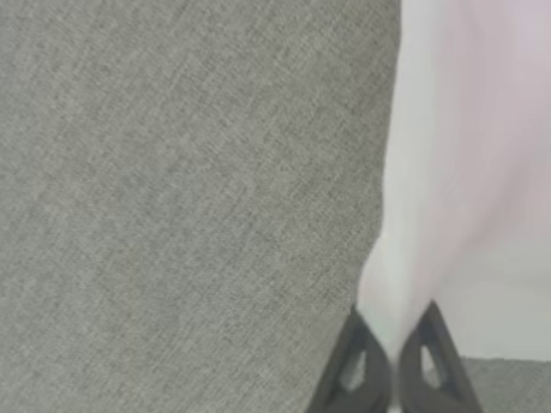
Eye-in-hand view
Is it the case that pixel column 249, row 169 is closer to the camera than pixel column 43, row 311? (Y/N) Y
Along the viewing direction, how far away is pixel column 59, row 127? 202 mm
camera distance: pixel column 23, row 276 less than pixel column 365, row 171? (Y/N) N
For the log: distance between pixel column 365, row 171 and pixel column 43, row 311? 117 mm
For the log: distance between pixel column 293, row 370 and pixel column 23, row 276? 96 mm
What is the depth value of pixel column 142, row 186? 190 mm
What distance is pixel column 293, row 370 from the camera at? 173 mm
